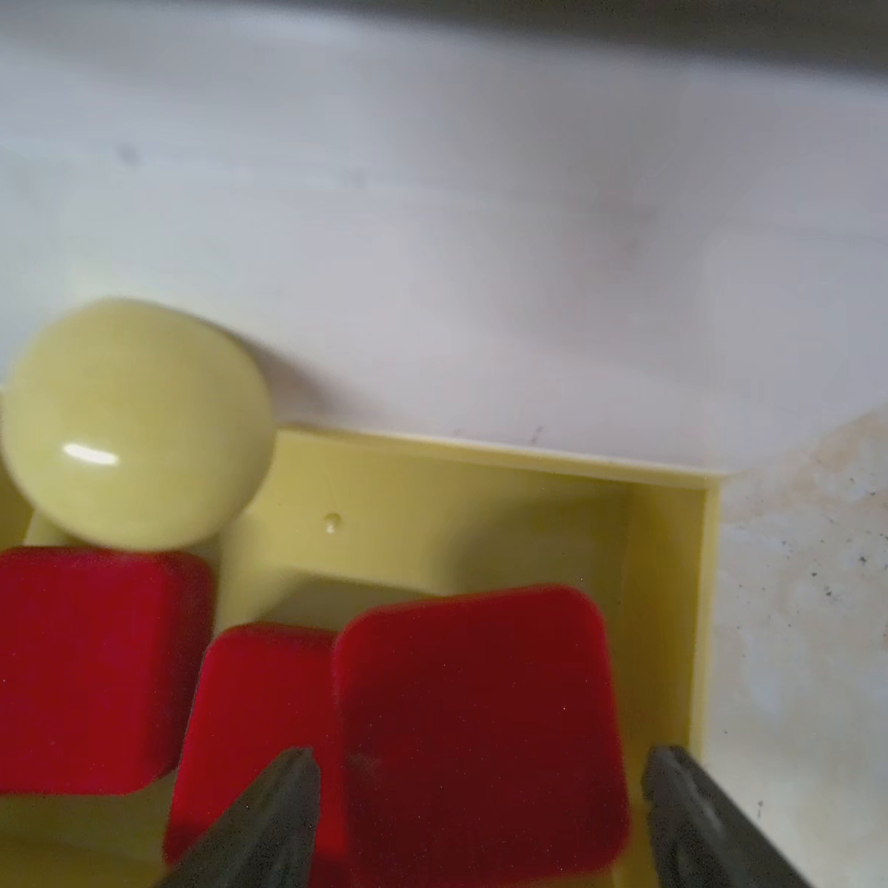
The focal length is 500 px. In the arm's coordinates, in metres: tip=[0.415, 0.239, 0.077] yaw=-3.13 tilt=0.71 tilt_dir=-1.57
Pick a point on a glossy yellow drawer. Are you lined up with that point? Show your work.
Glossy yellow drawer: at (672, 599)
Going straight down, the gripper lands at: (486, 753)
Offset right in the image ≈ 0.043 m
Offset up in the image ≈ 0.026 m
Image right, in the arm's axes = (cos(yaw), sin(yaw)) = (cos(-3.13), sin(-3.13)) = (-1.000, -0.012)
Image up, in the arm's axes = (-sin(yaw), cos(yaw)) = (0.012, -1.000)
Move = offset right × image right + offset up × image up = 0.043 × (-1.000, -0.012) + 0.026 × (0.012, -1.000) = (-0.043, -0.027) m
Goal = tip + move = (0.415, 0.239) + (-0.043, -0.027) = (0.372, 0.212) m
Length of the move = √((-0.043)² + (-0.027)²) = 0.051 m
Lined up (within 0.02 m)? 0.051 ≥ 0.02, so no
